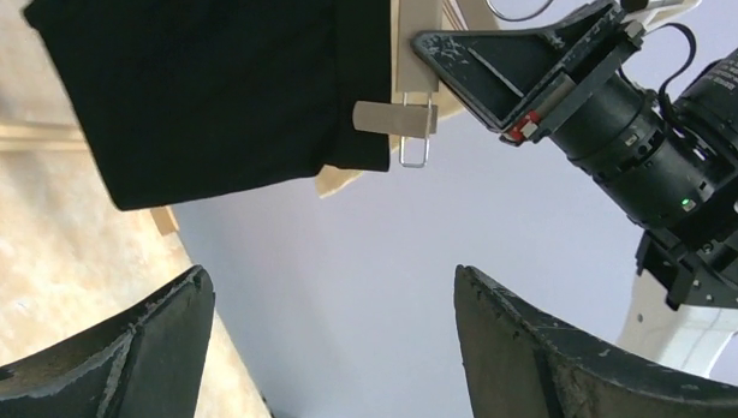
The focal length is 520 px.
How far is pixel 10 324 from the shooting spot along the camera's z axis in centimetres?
42.3

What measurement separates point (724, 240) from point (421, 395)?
60.8 cm

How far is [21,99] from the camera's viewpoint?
1.782 feet

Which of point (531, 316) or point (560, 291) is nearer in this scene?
point (531, 316)

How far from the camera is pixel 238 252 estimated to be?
0.823 metres

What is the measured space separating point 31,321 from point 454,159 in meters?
0.566

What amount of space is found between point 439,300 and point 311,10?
0.569 meters

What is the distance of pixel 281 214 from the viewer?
806 millimetres

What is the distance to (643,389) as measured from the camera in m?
0.066

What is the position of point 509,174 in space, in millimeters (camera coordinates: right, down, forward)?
(201, -50, 770)

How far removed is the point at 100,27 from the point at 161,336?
323mm

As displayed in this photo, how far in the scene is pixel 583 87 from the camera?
0.319 m

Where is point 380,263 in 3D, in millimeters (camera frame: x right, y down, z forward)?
(16, 85, 812)

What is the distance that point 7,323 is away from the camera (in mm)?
422

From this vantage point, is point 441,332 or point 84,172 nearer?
point 84,172

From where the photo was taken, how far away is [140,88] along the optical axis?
363 mm

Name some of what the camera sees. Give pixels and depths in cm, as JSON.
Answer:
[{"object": "metal clip", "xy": [398, 119], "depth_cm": 35.2}]
